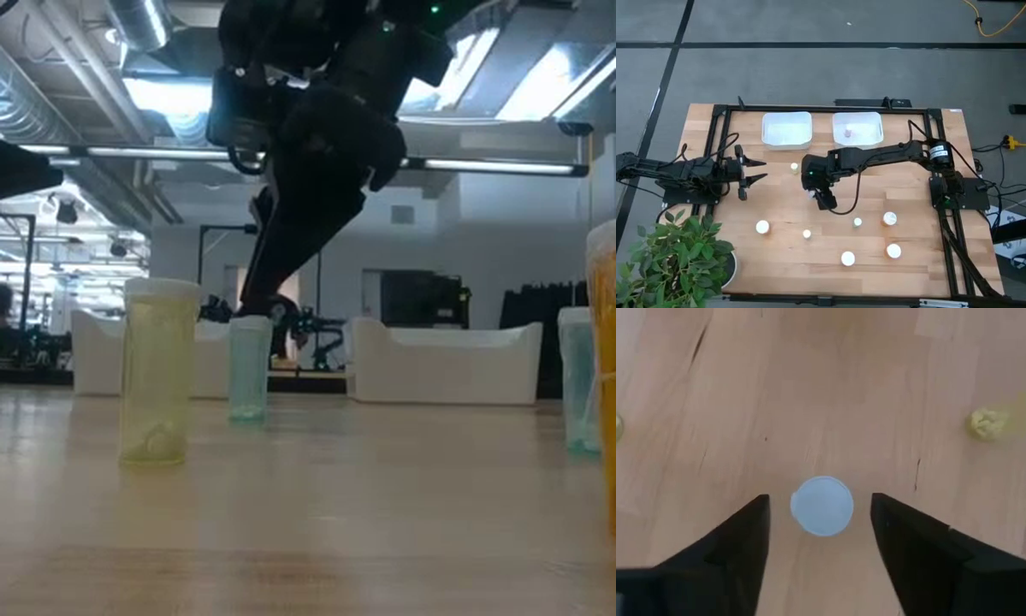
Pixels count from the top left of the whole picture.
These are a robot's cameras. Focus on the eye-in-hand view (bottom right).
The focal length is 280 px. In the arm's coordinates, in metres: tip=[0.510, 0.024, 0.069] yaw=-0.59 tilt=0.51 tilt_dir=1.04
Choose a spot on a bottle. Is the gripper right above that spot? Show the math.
Bottle: pixel (821, 505)
Going straight down, the gripper lands at: (825, 509)
Error right in the image ≈ -0.002 m
Error up in the image ≈ 0.001 m
Image right, in the arm's axes = (cos(yaw), sin(yaw)) = (cos(-0.59), sin(-0.59)) = (0.831, -0.556)
Image up, in the arm's axes = (-sin(yaw), cos(yaw)) = (0.556, 0.831)
Move = error right × image right + error up × image up = -0.002 × (0.831, -0.556) + 0.001 × (0.556, 0.831) = (-0.001, 0.002) m
New position = tip + move = (0.510, 0.024) + (-0.001, 0.002) = (0.509, 0.026) m
Length of the move = √((-0.001)² + 0.002²) = 0.002 m
Lined up (within 0.02 m)? 0.002 < 0.02, so yes
